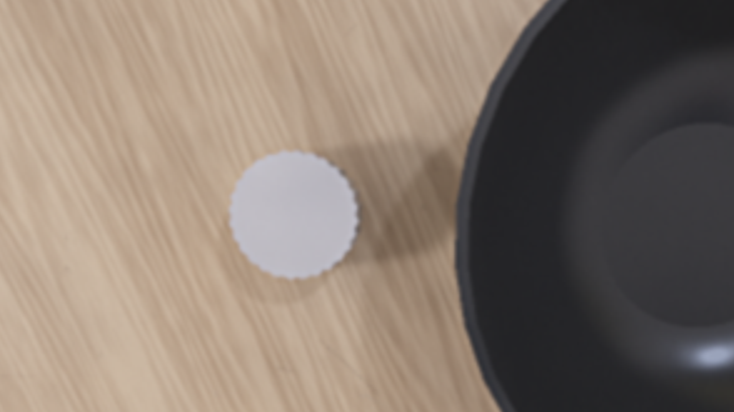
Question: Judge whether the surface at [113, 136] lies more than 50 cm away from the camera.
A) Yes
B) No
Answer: B

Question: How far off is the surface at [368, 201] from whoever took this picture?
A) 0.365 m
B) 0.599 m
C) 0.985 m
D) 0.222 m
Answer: D

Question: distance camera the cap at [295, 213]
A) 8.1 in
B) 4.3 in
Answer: A

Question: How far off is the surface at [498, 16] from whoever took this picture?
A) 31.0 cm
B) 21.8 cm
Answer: B

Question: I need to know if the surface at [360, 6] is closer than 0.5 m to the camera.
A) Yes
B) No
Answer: A

